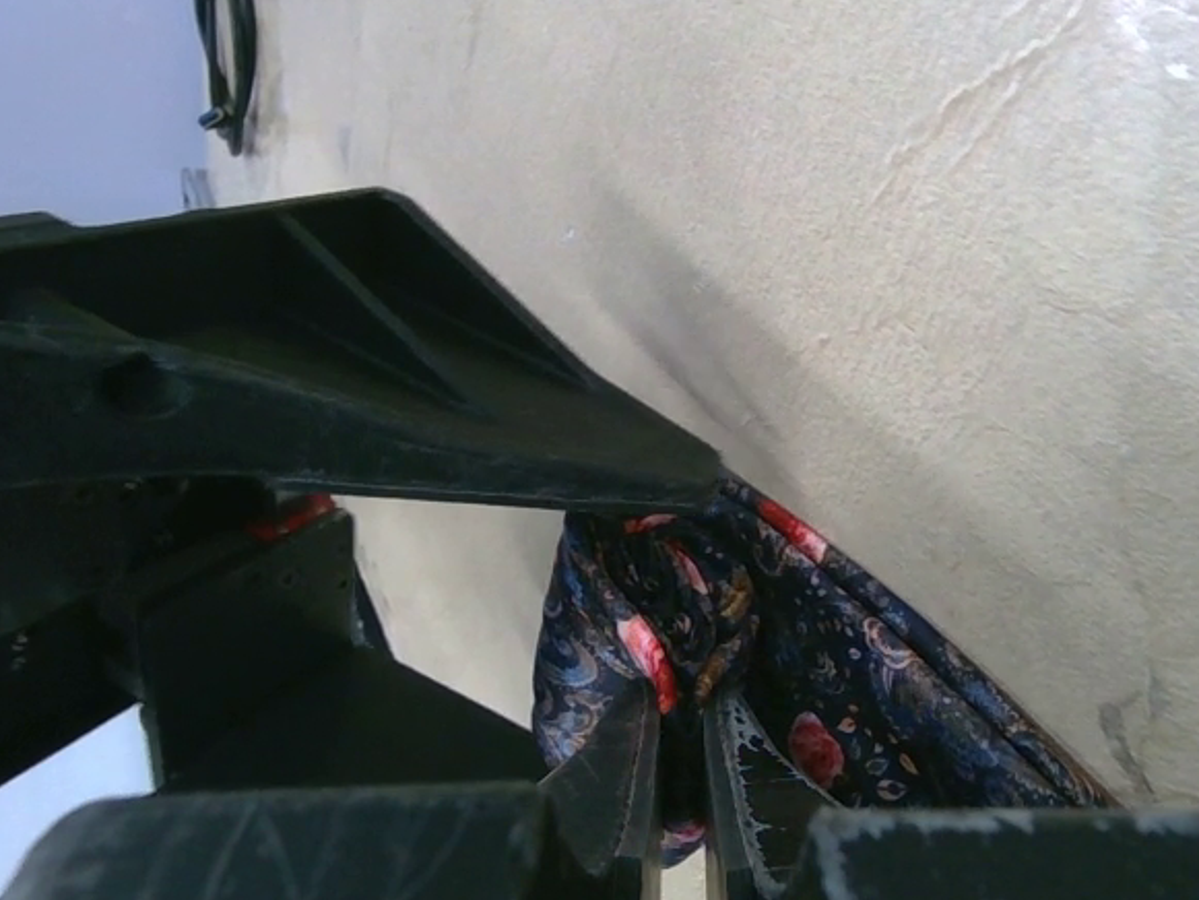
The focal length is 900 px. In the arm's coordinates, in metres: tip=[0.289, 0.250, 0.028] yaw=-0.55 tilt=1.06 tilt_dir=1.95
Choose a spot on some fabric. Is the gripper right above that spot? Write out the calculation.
Fabric: at (713, 601)
Going straight down, the gripper lands at: (793, 666)
Gap right in the picture ≈ 0.003 m
Gap up in the picture ≈ 0.017 m
Picture right, in the arm's axes = (cos(yaw), sin(yaw)) = (cos(-0.55), sin(-0.55)) = (0.853, -0.523)
Picture up, in the arm's axes = (-sin(yaw), cos(yaw)) = (0.523, 0.853)
Move = gap right × picture right + gap up × picture up = 0.003 × (0.853, -0.523) + 0.017 × (0.523, 0.853) = (0.011, 0.013) m
Target = tip + move = (0.289, 0.250) + (0.011, 0.013) = (0.300, 0.263) m
Distance to move = √(0.011² + 0.013²) = 0.017 m
Lined up (within 0.02 m)? 0.017 < 0.02, so yes
